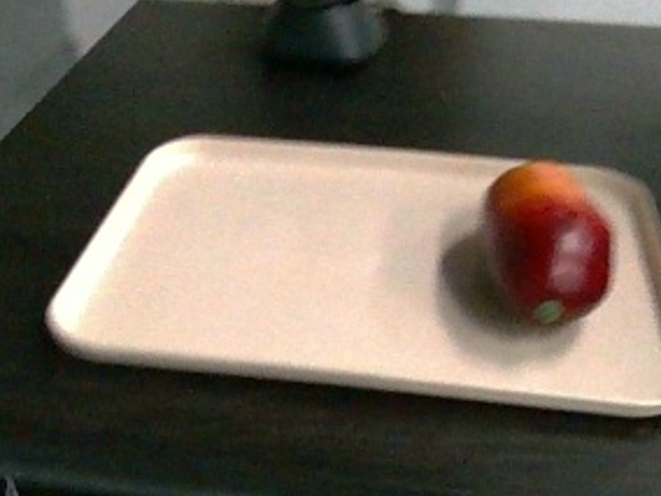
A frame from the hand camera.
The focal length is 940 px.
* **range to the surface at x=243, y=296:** 0.477 m
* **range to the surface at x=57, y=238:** 0.526 m
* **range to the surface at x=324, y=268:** 0.499 m
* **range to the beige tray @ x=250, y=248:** 0.515 m
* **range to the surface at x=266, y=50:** 0.749 m
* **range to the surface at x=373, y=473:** 0.380 m
